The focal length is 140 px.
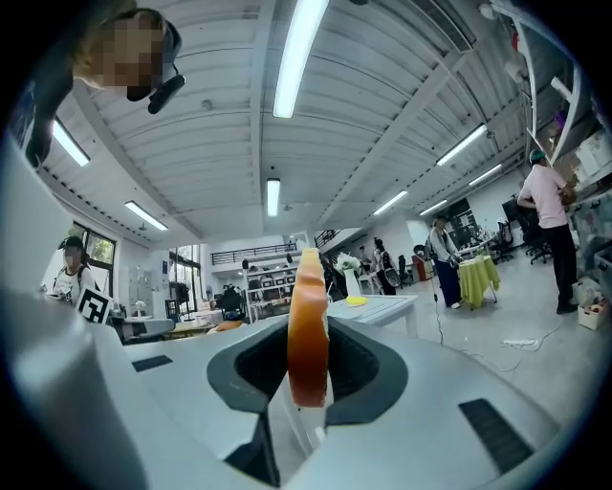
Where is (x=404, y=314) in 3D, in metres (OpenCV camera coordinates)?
(0.489, 0.346, 0.615)

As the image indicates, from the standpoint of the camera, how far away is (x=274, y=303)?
3.092 meters

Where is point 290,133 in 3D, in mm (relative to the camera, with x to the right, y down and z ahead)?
(-251, -1605, 1735)

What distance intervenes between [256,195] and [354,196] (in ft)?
8.364

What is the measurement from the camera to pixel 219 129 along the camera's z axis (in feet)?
4.471

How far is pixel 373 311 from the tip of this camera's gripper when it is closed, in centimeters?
70.3

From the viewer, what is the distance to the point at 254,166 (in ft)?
6.319

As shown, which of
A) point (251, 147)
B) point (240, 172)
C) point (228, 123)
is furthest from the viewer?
point (240, 172)

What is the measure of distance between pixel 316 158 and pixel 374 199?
254.4cm

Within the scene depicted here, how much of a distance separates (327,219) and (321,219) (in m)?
0.195

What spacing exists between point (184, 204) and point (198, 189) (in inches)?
24.74

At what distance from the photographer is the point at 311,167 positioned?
98.55 inches

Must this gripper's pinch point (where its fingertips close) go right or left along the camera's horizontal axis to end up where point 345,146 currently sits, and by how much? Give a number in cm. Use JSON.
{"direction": "right", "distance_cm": 64.1}

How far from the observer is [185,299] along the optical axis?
463.7 cm

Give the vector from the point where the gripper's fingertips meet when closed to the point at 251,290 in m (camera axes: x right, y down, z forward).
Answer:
(-1.433, 1.082, 3.388)

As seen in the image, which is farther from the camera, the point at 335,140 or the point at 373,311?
the point at 335,140

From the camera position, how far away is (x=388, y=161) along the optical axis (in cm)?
250.1

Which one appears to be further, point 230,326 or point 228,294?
point 228,294

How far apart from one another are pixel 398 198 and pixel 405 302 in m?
3.498

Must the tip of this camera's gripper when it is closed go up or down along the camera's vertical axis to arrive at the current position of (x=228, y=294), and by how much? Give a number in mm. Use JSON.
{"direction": "down", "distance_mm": 1287}

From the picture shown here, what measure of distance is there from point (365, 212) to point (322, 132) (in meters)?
3.588

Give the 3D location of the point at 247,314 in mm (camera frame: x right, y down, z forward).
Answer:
(-1669, 1870, 3585)

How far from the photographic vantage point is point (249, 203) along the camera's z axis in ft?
9.903

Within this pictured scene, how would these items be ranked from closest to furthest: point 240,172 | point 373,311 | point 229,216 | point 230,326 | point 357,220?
point 373,311, point 240,172, point 230,326, point 229,216, point 357,220

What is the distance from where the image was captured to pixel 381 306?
2.277 feet

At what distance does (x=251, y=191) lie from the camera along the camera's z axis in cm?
271.9

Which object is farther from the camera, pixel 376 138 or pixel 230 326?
pixel 230 326
